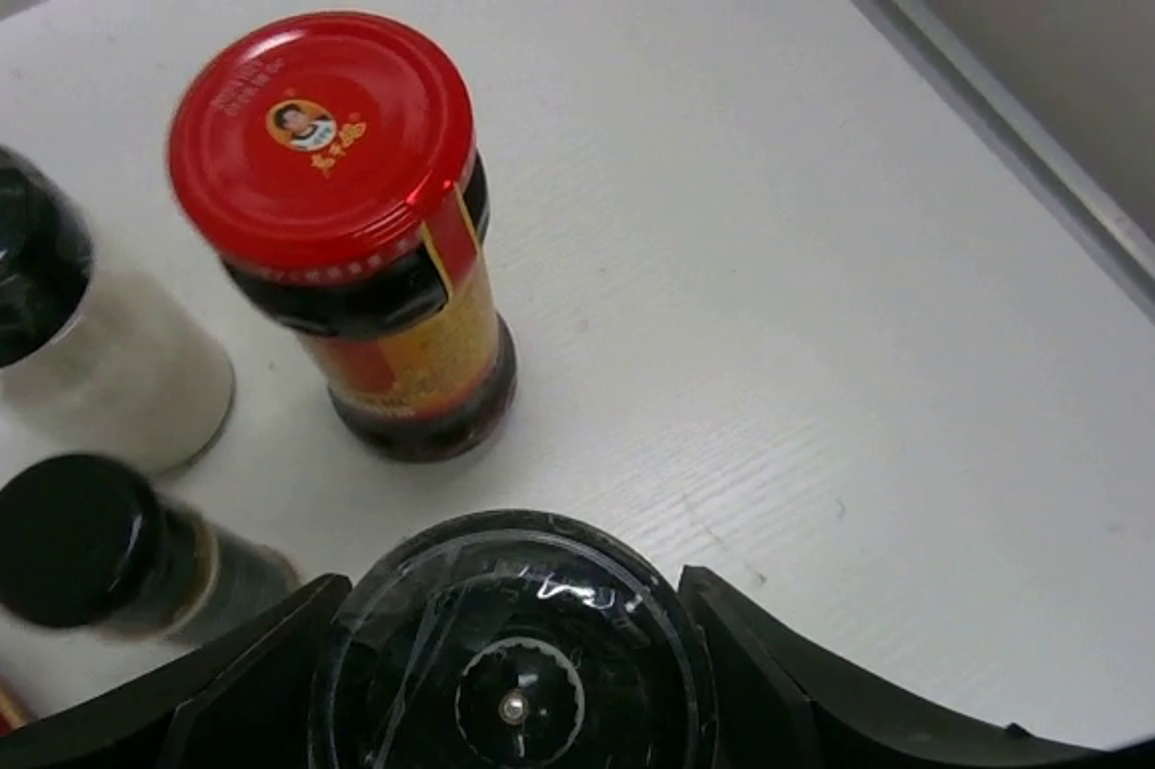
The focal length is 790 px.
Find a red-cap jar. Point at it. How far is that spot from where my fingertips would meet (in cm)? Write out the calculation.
Where the fingertips would meet: at (515, 589), depth ≈ 14.9 cm
Red-cap jar: at (327, 169), depth ≈ 15.9 cm
Ahead = object depth − fingertip depth = 15.9 − 14.9 = 1.0 cm
Right of the fingertips ≈ -3.9 cm
Down from the fingertips ≈ -8.4 cm
Total distance = √(ahead² + right² + down²) = √(1.0² + (-3.9)² + (-8.4)²) = 9.3 cm
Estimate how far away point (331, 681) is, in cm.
10.9
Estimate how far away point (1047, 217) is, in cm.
30.5
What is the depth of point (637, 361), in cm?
29.3
